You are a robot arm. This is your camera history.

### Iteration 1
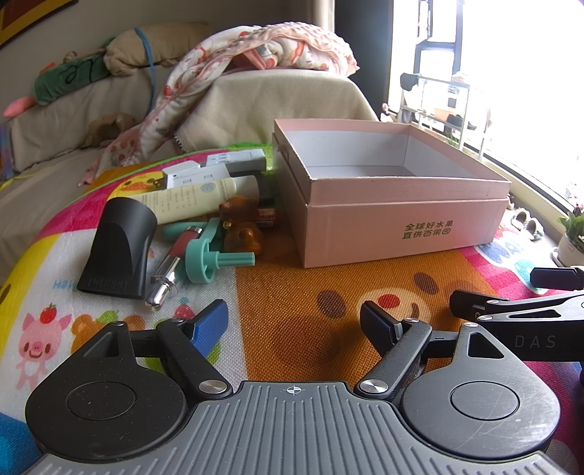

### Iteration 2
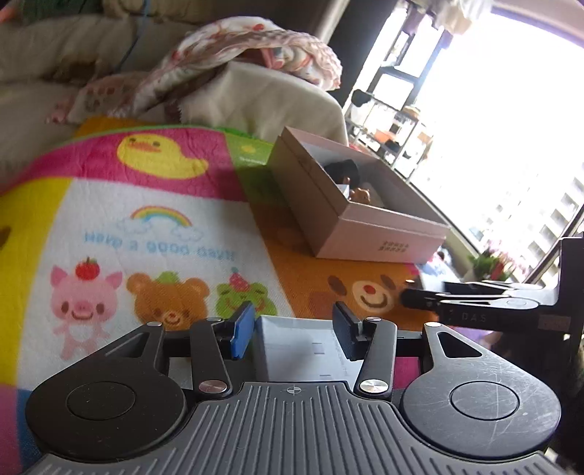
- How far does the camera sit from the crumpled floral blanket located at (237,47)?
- 39.3 centimeters
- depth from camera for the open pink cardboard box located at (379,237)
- 27.9 centimeters
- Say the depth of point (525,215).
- 165.1 centimeters
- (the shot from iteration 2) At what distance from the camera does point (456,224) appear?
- 193.2 centimeters
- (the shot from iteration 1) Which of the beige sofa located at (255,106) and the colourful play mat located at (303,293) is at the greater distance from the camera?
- the beige sofa
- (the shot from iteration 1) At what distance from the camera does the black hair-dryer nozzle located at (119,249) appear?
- 16.1 centimeters
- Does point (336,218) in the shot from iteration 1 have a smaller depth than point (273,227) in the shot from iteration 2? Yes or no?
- yes
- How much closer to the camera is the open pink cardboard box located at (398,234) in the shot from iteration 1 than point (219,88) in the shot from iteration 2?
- 20.4 centimeters
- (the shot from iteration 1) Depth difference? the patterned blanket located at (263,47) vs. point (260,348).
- 24.6 centimeters
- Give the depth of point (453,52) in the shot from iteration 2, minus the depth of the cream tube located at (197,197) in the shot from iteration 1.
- 159.1 centimeters
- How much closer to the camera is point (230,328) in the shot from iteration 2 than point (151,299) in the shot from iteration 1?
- 5.0 centimeters
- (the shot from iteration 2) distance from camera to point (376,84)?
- 273.3 centimeters
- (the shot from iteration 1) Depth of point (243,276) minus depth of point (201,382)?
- 12.8 centimeters
